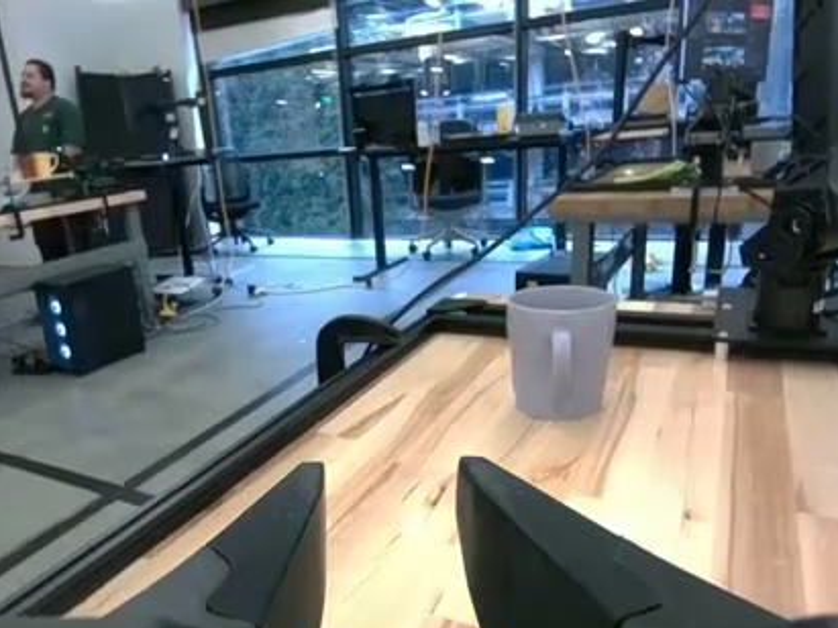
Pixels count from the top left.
estimated width of the mug @ [557, 315]	8.2 cm
estimated depth of the mug @ [557, 315]	53.7 cm
